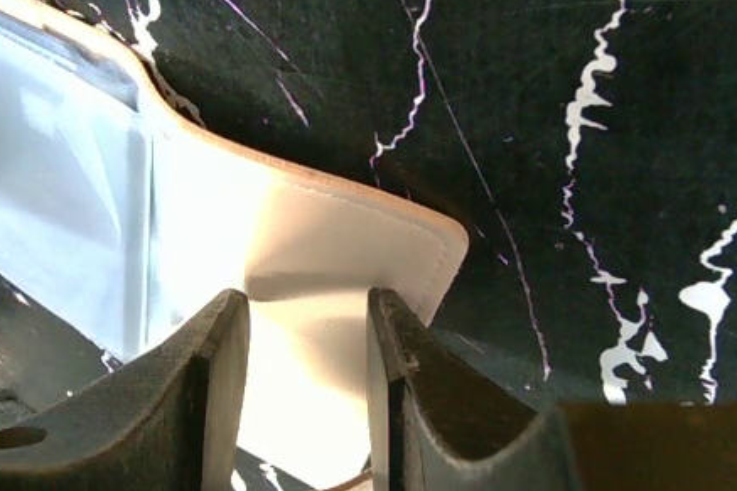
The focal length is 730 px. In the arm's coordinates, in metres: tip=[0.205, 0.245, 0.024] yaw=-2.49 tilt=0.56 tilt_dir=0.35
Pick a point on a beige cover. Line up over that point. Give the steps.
Beige cover: at (282, 232)
Spot straight below the gripper: (311, 293)
Gap right in the image: about -0.007 m
Gap up in the image: about 0.014 m
Image right, in the arm's axes = (cos(yaw), sin(yaw)) = (cos(-2.49), sin(-2.49)) = (-0.795, -0.606)
Image up, in the arm's axes = (-sin(yaw), cos(yaw)) = (0.606, -0.795)
Move = gap right * image right + gap up * image up = -0.007 * (-0.795, -0.606) + 0.014 * (0.606, -0.795) = (0.014, -0.007) m
New position = tip + move = (0.205, 0.245) + (0.014, -0.007) = (0.219, 0.238) m
Distance to move = sqrt(0.014^2 + (-0.007)^2) = 0.016 m
Lined up already (within 0.02 m)? 0.016 < 0.02, so yes
